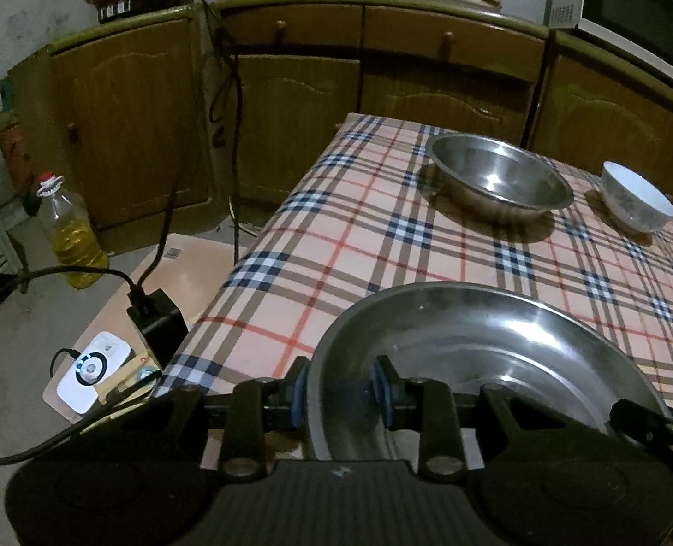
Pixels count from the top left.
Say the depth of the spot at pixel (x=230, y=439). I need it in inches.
2.7 inches.
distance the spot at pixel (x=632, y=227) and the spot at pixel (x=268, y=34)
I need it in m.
0.827 metres.
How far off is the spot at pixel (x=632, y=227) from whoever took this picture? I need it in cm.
33.9 centimetres.
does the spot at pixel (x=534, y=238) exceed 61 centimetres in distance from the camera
No.
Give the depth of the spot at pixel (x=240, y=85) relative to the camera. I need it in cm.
77.1 centimetres.
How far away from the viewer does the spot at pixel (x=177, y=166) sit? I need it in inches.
34.7 inches.
